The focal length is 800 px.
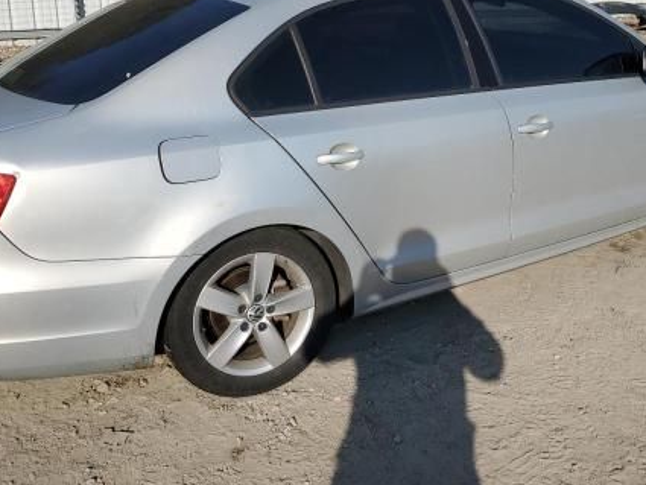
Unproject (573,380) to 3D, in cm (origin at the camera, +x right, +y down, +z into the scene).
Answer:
(102, 56, 327)

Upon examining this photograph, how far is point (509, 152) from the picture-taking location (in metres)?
3.41

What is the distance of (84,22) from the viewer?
11.9ft

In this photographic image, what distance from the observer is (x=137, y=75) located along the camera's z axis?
2799mm

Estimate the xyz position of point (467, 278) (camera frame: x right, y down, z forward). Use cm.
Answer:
(64, 16, 355)

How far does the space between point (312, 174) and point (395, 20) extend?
835 mm

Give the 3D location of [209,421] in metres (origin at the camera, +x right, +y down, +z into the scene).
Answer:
(-0.42, 0.66, 3.02)

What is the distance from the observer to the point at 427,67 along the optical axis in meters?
3.31

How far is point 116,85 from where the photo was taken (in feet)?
9.13

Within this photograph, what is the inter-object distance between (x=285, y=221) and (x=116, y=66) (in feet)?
2.77

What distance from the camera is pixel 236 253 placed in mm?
2854

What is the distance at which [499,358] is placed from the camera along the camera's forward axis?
3.42m

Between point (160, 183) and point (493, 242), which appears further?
point (493, 242)

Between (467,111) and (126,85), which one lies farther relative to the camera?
(467,111)

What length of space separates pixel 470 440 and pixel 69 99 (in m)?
1.87

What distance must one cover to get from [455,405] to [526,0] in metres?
1.90

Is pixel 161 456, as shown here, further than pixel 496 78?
No

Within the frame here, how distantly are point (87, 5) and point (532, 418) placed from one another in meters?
9.31

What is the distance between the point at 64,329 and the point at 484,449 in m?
1.50

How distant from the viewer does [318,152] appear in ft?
9.65

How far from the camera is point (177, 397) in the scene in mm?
3164
